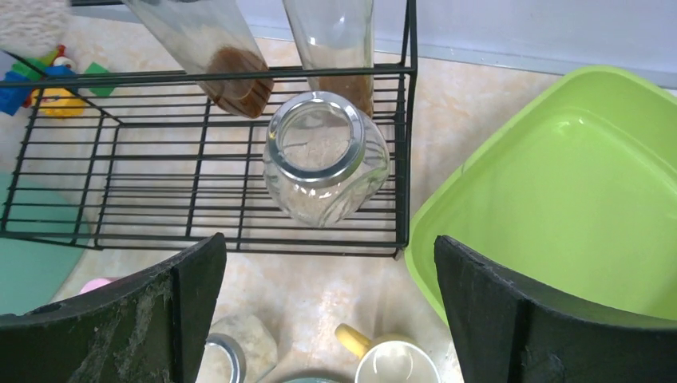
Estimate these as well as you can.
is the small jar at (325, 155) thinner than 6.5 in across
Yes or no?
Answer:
yes
